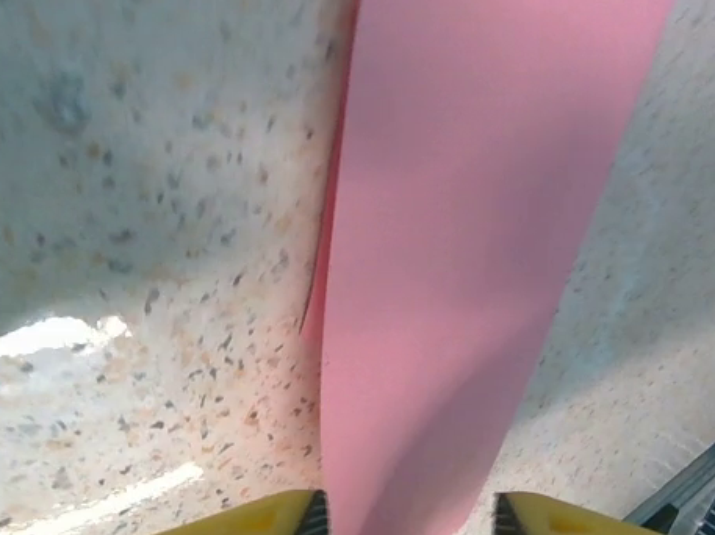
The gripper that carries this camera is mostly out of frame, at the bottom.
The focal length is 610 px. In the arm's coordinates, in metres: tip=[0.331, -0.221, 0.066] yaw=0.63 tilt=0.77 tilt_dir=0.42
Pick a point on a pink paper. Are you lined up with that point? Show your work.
Pink paper: at (507, 35)
Spot straight below the gripper: (226, 347)
Error right in the picture ≈ 0.081 m
Error up in the picture ≈ 0.050 m
Picture right, in the arm's axes = (cos(yaw), sin(yaw)) = (cos(0.63), sin(0.63)) = (0.808, 0.589)
Picture up, in the arm's axes = (-sin(yaw), cos(yaw)) = (-0.589, 0.808)
Move = error right × picture right + error up × picture up = 0.081 × (0.808, 0.589) + 0.050 × (-0.589, 0.808) = (0.036, 0.088) m
Target = tip + move = (0.331, -0.221) + (0.036, 0.088) = (0.367, -0.133) m
Length of the move = √(0.036² + 0.088²) = 0.095 m
Lined up (within 0.02 m)? 0.095 ≥ 0.02, so no
